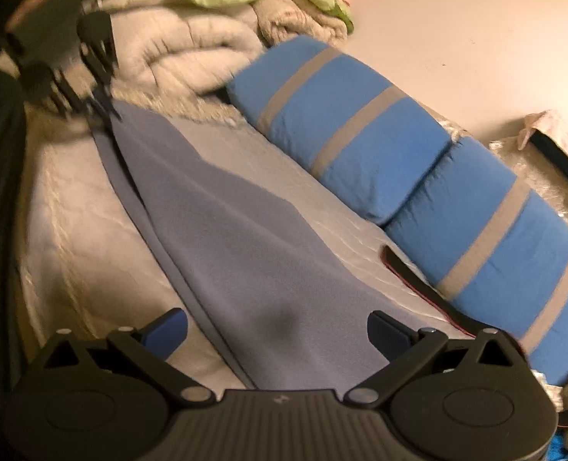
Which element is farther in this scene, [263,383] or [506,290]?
[506,290]

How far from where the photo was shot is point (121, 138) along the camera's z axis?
0.272m

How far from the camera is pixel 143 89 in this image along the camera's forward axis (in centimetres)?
50.9

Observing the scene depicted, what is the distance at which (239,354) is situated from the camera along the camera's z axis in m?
0.165

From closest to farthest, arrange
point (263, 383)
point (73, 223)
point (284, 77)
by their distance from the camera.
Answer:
point (263, 383) < point (73, 223) < point (284, 77)

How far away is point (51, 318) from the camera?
0.128 m

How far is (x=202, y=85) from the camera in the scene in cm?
65.6

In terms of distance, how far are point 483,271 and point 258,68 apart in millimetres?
735

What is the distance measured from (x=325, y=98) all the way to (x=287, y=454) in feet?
2.296

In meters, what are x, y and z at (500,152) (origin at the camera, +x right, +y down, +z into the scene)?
(0.541, -0.201, 0.541)

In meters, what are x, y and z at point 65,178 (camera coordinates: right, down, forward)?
(-0.218, -0.055, 0.220)

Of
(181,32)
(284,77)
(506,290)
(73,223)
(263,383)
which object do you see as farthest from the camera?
(284,77)

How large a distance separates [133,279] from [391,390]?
0.181 meters

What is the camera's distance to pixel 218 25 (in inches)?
22.61

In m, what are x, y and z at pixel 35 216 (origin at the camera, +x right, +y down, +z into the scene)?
(-0.229, -0.016, 0.188)

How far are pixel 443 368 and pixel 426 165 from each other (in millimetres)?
585

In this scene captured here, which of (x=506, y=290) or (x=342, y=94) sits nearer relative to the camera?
(x=506, y=290)

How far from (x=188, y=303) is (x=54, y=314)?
9.7cm

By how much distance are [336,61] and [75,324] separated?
0.758m

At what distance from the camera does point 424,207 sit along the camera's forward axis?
52.9 centimetres

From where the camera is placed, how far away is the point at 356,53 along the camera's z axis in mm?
970

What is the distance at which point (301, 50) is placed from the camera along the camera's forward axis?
0.673 metres
